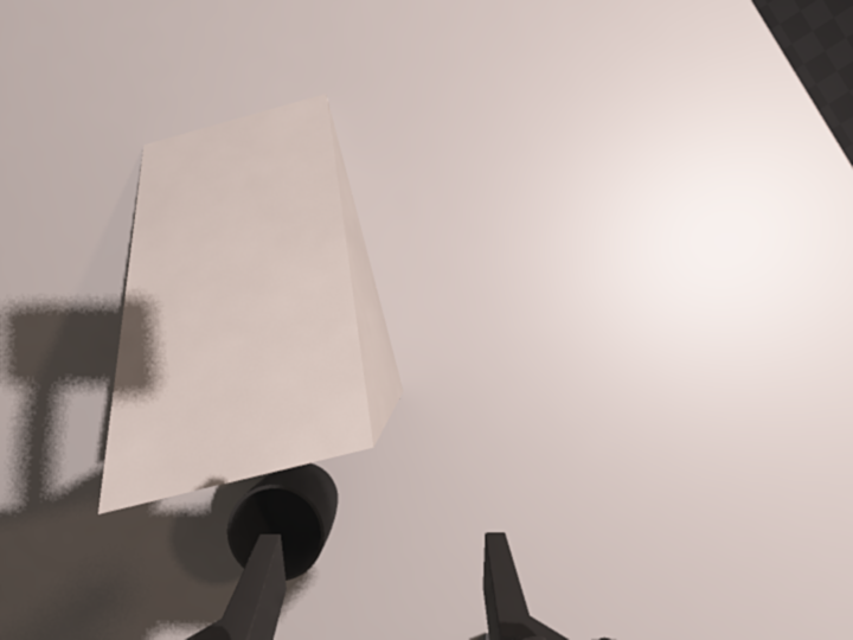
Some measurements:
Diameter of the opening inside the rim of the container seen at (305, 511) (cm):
4.5 cm
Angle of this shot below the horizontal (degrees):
86°
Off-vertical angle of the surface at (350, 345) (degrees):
54°
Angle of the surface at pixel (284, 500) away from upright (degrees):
90°
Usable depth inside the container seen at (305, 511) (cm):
4.8 cm
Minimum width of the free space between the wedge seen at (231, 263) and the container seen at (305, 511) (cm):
2.1 cm
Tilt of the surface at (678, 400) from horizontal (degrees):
0°
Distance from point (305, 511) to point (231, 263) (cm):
15.0 cm
